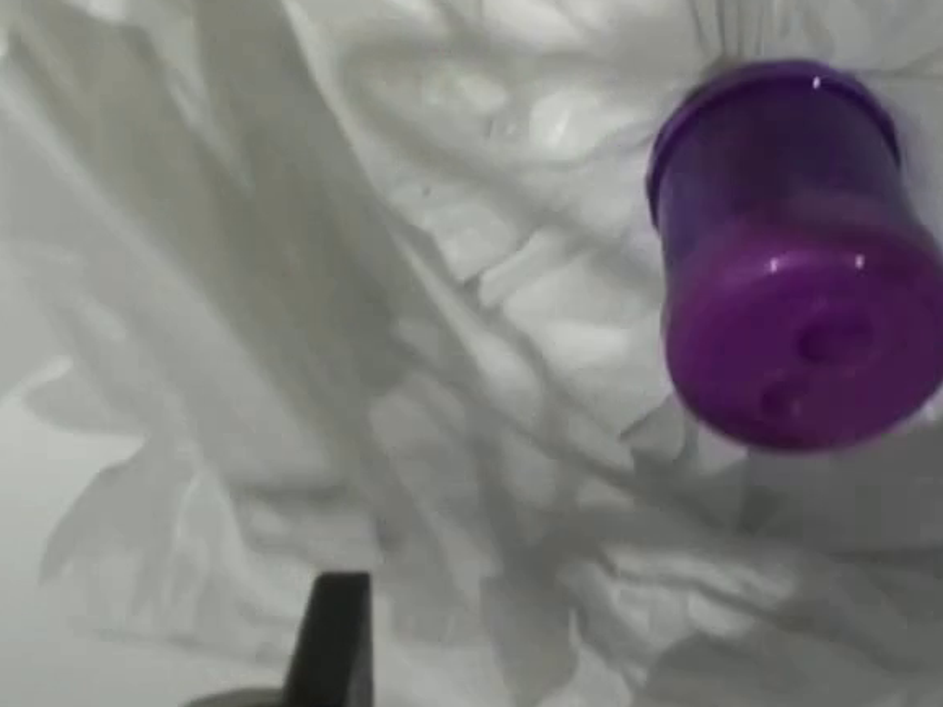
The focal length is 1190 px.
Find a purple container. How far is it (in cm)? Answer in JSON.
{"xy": [807, 266], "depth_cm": 17.8}
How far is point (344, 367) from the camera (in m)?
0.23
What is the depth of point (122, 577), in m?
0.24
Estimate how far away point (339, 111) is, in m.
0.22
